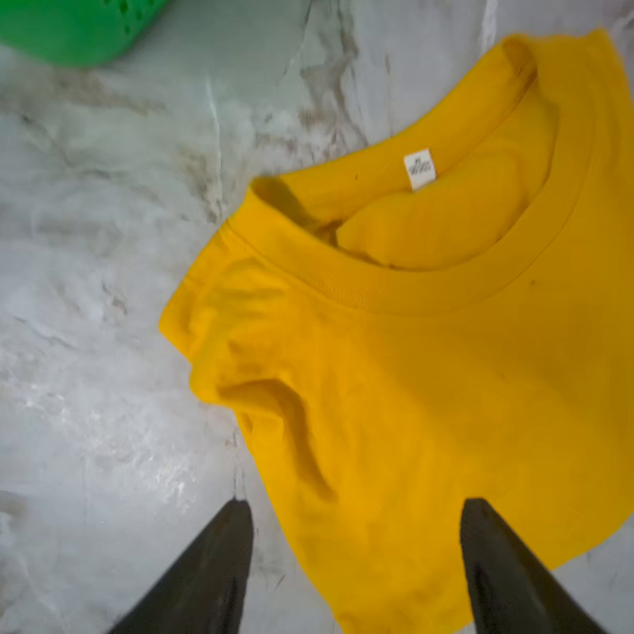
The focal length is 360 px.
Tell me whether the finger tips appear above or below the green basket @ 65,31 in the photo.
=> Below
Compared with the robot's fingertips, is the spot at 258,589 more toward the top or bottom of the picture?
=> Bottom
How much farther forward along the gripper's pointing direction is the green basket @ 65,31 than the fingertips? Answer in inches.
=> Around 3.2 inches
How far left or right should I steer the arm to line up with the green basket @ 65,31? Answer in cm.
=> Left by 9.9 centimeters
